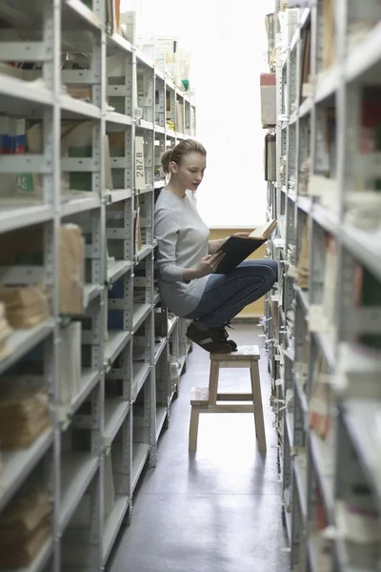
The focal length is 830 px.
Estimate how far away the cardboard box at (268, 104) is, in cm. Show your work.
Edges: (267, 73), (267, 128)
Actual size ≈ 37.5 cm
Apparent size = 128 - 73 = 55 px
Distance = focal length * actual size / apparent size = 830 * 37.5 / 55 = 565.9 cm
